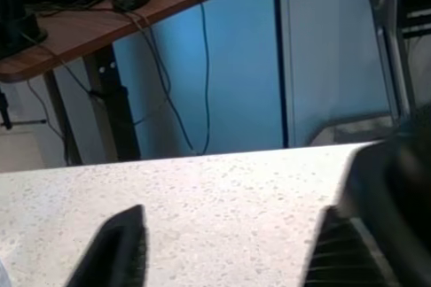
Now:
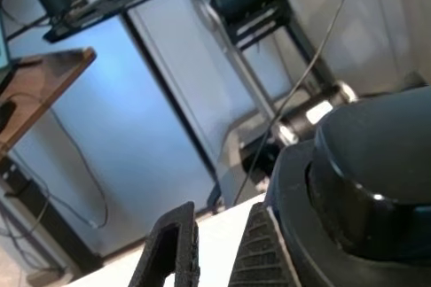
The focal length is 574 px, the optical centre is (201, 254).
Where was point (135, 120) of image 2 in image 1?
[233, 81]
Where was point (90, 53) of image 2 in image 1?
out of view
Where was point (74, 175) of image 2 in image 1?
[149, 111]
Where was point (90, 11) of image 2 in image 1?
out of view
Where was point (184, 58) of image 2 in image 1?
[313, 35]
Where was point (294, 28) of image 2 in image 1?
out of view
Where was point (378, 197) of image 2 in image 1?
on the gripper
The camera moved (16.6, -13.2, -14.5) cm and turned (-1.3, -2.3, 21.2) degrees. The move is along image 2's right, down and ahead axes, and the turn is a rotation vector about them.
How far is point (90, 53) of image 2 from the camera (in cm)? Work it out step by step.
Same point in image 1: out of view, so can't triangulate
Estimated depth ≈ 114.2 cm
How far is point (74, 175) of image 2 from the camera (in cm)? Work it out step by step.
Same point in image 1: (149, 111)
Lens distortion: small
Corrected for the turn = (149, 111) rotated by (1.3, 2.3, -21.2) degrees = (121, 122)
Parallax in y = 122 - 175 = -53 px
Pixels from centre = 122 - 254 = -132 px
Depth = (focal length × move down - pixels from centre × move ahead) / parallax = (574 × (-13.2) - (-132) × (-14.5)) / (-53) = (-7576.8 - 1914) / (-53) = -9490.8 / (-53) = 179.1 cm
